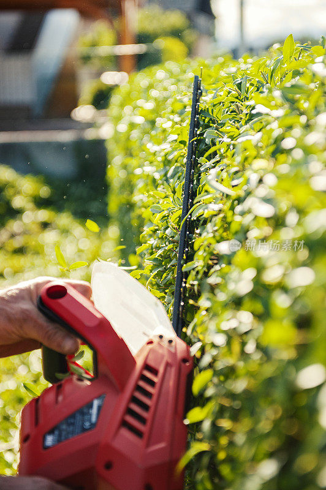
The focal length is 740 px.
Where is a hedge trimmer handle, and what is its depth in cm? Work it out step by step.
Position in the image: (85, 330)
Edges: (42, 288), (124, 384)
Size in the image = √((124 - 42)² + (384 - 288)²) = 126 px
Physical size ≈ 16.7 cm
Depth = focal length × physical size / size in the image = 740 × 16.7 / 126 = 98.1 cm
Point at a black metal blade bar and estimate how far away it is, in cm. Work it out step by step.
Position in the image: (185, 211)
Edges: (178, 334), (196, 75)
Size in the image = √((196 - 178)² + (334 - 75)²) = 260 px
Physical size ≈ 38.5 cm
Depth = focal length × physical size / size in the image = 740 × 38.5 / 260 = 109.6 cm
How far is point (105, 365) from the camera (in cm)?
94.3
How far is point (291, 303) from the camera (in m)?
0.709
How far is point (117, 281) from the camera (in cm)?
105.8
